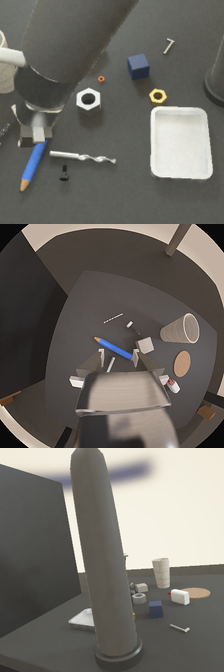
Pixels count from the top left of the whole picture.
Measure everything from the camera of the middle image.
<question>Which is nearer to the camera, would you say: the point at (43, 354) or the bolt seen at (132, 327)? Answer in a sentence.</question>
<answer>I'd say the bolt seen at (132, 327).</answer>
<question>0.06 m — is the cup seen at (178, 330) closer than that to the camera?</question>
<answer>No.</answer>
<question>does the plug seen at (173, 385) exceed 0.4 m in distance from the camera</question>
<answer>No.</answer>
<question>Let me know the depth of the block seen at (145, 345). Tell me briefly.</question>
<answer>Close to 0.204 m.</answer>
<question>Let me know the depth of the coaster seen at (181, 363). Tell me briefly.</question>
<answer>0.221 m or so.</answer>
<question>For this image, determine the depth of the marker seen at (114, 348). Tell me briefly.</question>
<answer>0.210 m from the camera.</answer>
